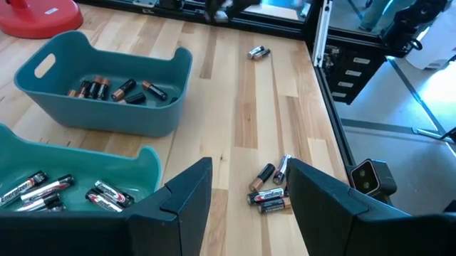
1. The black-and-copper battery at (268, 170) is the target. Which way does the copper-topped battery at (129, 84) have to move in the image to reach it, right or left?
Right.
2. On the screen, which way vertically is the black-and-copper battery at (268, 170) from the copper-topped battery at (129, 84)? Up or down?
Down.
